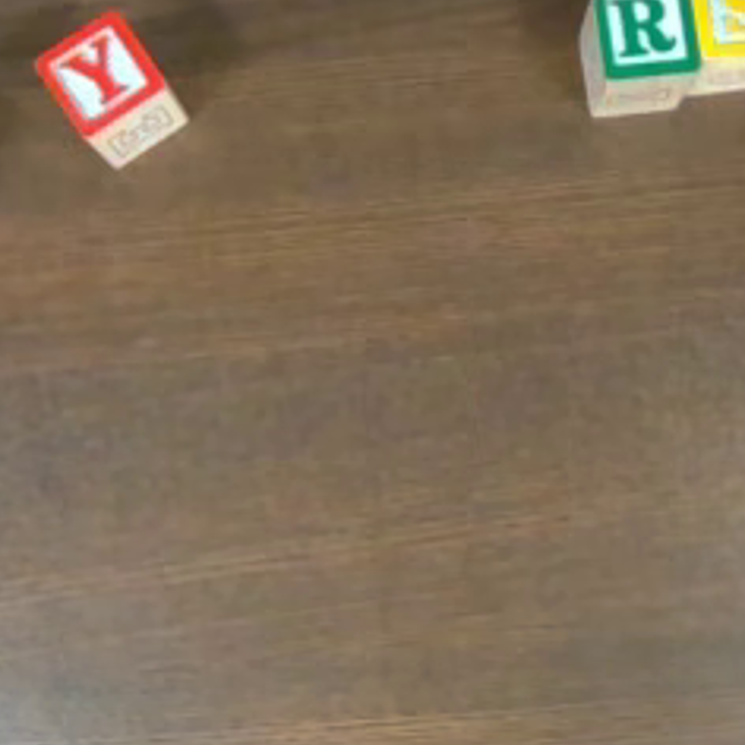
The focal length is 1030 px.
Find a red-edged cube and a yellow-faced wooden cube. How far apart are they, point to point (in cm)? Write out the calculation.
Red-edged cube: pixel (105, 80), depth ≈ 30.8 cm
Yellow-faced wooden cube: pixel (743, 14), depth ≈ 31.3 cm
Offset across the image ≈ 19.5 cm
Depth offset = 31.3 - 30.8 = 0.5 cm
Distance = sqrt(offset across the image^2 + depth offset^2) = sqrt(19.5^2 + 0.5^2) = 19.5 cm
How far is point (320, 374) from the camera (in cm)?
33.5
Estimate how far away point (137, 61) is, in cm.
30.8
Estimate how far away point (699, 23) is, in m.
0.31
